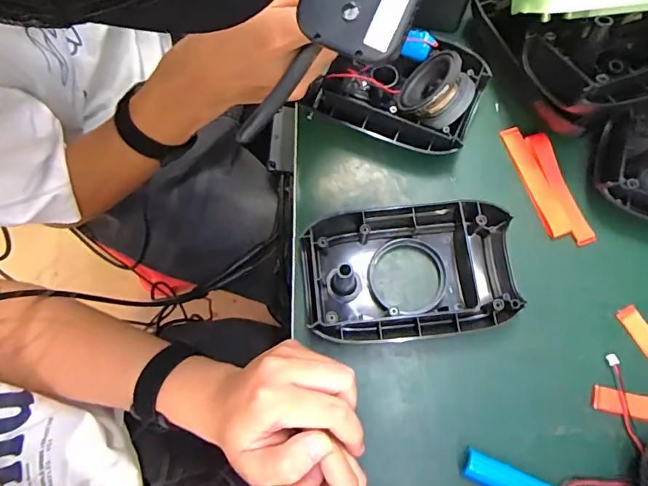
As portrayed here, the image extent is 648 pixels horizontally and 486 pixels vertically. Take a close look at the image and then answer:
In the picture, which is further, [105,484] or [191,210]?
[191,210]

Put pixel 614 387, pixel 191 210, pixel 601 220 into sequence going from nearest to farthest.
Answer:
pixel 614 387
pixel 601 220
pixel 191 210

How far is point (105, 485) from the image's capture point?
15.10 inches

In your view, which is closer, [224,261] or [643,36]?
[643,36]

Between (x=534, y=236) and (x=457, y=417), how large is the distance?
0.156 m

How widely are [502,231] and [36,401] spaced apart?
0.386 metres

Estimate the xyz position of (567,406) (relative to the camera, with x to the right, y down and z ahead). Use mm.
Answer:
(180, 121, 332)

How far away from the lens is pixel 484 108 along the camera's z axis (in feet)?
1.269

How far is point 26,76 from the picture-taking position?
1.257ft

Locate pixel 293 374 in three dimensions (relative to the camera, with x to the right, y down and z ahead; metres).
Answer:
(-0.019, 0.084, 0.288)

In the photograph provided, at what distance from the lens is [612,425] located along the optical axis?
32.7 cm

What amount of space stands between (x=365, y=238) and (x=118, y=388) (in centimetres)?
24.2

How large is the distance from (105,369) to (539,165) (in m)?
0.402

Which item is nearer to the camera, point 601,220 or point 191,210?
point 601,220

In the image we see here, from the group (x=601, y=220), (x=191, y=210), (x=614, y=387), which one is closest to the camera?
(x=614, y=387)

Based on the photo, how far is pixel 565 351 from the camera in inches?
13.36

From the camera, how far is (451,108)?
341mm

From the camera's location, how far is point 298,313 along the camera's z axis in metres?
0.346

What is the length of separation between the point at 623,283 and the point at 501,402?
13.7 cm

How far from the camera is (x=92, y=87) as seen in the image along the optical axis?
510 mm

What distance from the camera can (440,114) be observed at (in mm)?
346

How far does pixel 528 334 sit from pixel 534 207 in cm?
10.5

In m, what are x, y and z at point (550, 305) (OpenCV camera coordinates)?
(0.176, 0.048, 0.348)
